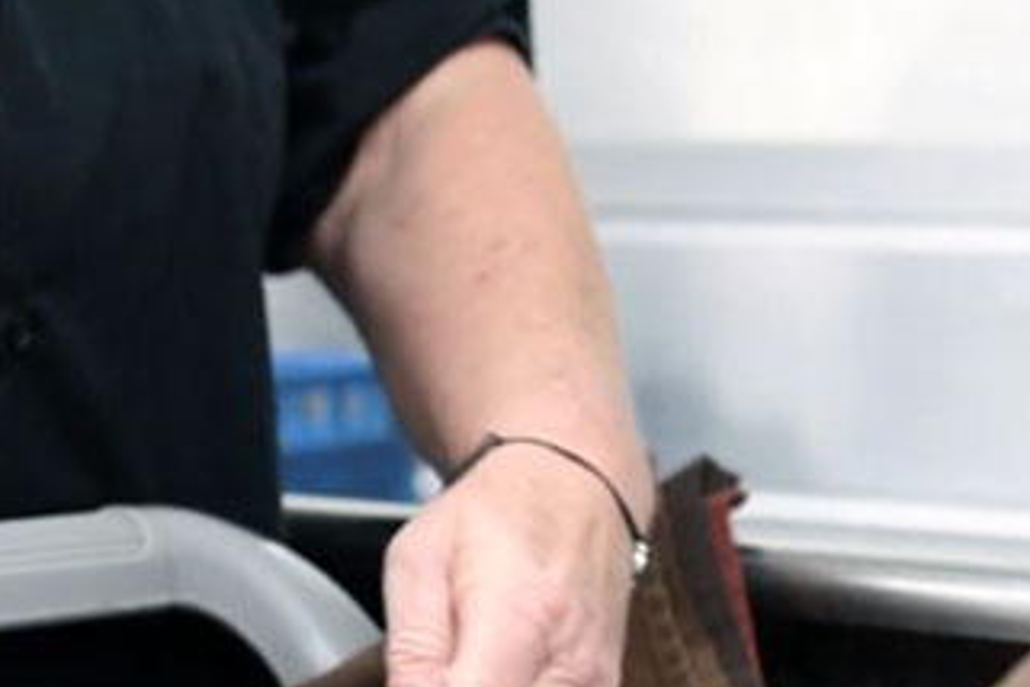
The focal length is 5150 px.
1. Camera-to-black beaded bracelet range? Roughly is fine.
1.6 m from the camera.
